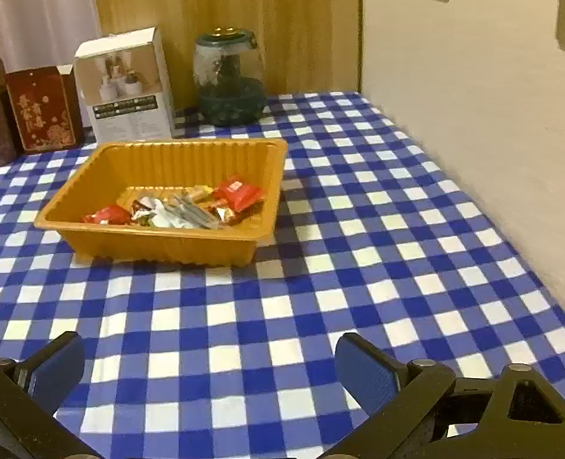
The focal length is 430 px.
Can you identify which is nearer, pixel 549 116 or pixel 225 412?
pixel 225 412

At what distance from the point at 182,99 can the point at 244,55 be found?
0.635 feet

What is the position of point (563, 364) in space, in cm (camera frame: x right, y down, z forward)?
(27.8, 12.6, 35.1)

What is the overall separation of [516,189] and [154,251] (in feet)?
1.42

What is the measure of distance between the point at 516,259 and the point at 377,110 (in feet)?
1.47

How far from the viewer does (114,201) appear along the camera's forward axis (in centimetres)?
59.2

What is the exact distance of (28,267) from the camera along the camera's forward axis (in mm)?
478

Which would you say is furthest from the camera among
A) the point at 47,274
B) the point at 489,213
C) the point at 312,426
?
the point at 489,213

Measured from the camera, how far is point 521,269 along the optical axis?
1.516 feet

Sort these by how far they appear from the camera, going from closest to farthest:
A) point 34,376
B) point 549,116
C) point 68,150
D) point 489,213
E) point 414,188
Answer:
1. point 34,376
2. point 549,116
3. point 489,213
4. point 414,188
5. point 68,150

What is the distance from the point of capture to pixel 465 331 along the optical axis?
398 mm

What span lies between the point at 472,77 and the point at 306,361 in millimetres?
417

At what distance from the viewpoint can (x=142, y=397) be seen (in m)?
0.34

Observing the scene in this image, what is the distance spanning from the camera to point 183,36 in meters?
0.76

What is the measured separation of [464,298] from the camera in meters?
0.43

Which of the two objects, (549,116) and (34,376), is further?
(549,116)

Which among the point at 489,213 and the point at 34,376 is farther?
the point at 489,213

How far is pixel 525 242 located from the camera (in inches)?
18.80

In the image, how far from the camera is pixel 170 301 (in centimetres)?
43.7

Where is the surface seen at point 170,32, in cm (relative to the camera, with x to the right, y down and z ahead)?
(-19.9, -37.2, 75.3)

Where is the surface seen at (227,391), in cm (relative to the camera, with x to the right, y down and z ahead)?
(-4.3, 13.6, 35.1)

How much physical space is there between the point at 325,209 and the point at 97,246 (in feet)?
0.93

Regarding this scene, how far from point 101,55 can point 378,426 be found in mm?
700
